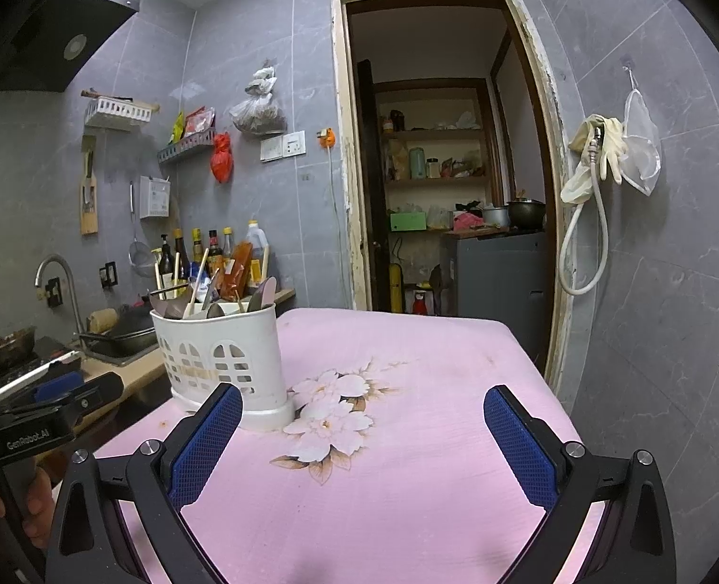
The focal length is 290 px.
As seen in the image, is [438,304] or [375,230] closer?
[375,230]

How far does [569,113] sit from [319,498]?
1.169m

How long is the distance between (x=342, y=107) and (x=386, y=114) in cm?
141.3

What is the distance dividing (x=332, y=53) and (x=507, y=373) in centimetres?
110.7

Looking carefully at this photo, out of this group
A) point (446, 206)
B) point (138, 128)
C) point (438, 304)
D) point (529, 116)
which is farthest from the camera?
point (446, 206)

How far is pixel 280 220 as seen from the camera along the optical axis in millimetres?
965

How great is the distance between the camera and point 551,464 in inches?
2.23

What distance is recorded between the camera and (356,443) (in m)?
0.250

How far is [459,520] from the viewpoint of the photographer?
149mm

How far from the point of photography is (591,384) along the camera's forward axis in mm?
747

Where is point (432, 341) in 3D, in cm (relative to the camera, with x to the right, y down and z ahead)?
(12.1, 8.1, 46.9)

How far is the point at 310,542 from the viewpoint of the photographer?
0.140m

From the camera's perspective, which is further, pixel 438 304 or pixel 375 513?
pixel 438 304

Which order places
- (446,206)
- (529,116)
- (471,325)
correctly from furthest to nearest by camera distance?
(446,206) → (529,116) → (471,325)

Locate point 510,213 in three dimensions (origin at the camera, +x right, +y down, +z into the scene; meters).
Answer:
(0.741, -0.392, 1.268)

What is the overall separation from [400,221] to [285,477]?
195.8 cm

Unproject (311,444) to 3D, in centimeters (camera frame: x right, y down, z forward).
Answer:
(-4.6, 14.4, 24.6)

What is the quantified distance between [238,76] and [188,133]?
1.021 feet

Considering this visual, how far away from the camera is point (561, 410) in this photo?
0.235 metres

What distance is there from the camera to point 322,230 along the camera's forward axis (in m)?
0.947

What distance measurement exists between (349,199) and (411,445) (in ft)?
2.652

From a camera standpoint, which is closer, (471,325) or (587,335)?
(471,325)

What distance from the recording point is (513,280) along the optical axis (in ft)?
3.899
